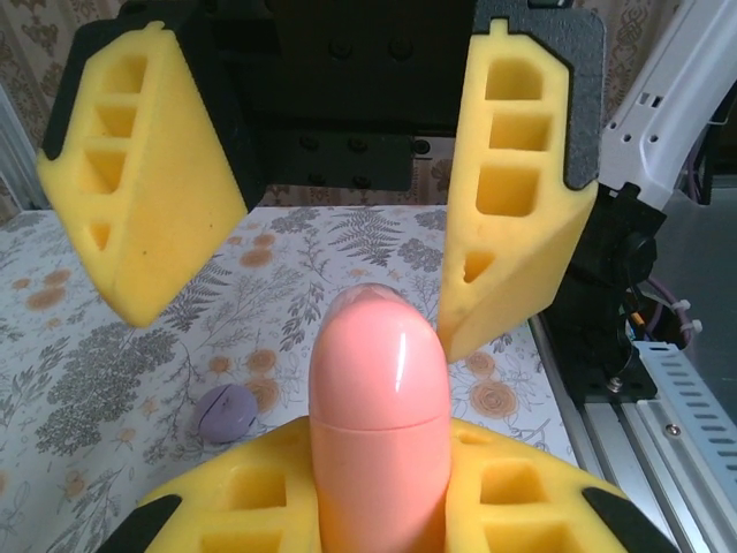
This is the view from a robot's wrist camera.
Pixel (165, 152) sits 0.10 meters from the camera.
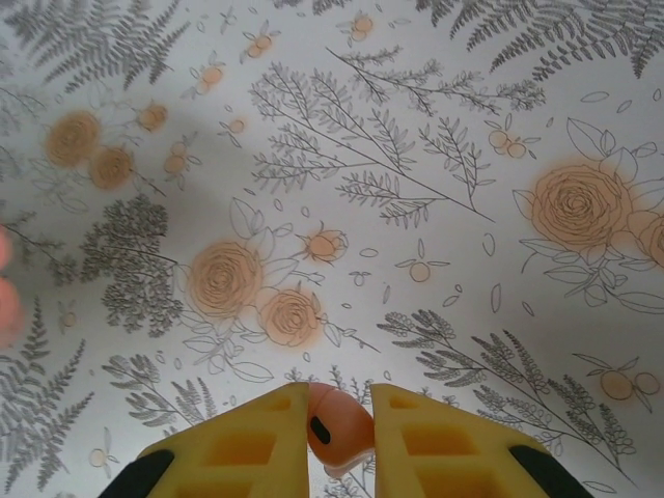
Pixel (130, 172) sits 0.24 meters from the camera.
